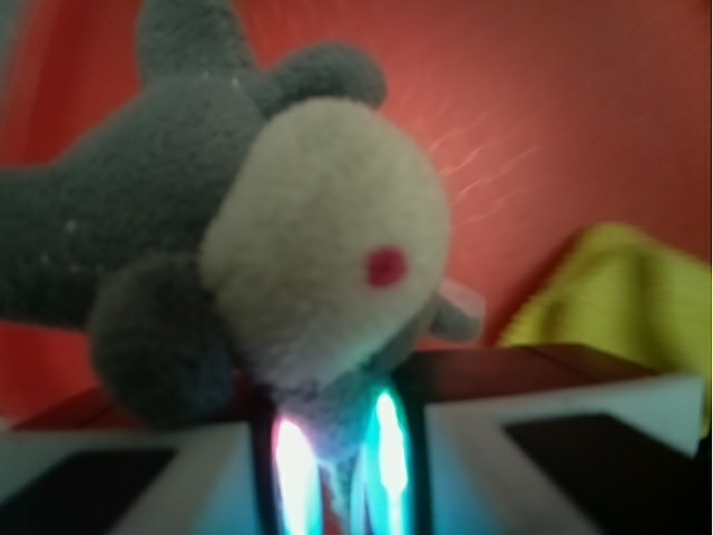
Operator: What's the range from the camera to point (120, 66)?
Robot: 122 mm
Operator: Judging from the image, how far is point (585, 188) from point (508, 281)?
Robot: 42 mm
Operator: how far between point (516, 107) and point (120, 66)
Robot: 138 mm
Operator: What depth would a depth sensor at the camera report for point (500, 250)?
Robot: 126 mm
Operator: Next, the distance between point (637, 132) and point (632, 69).
Robot: 23 mm
Operator: Could you check if point (508, 281) is closer to the camera than 170 mm? True or false?
Robot: true
Operator: What's the distance from my viewpoint to point (632, 69)?
Robot: 120 mm
Operator: What is the depth value of point (637, 132)?
Robot: 121 mm
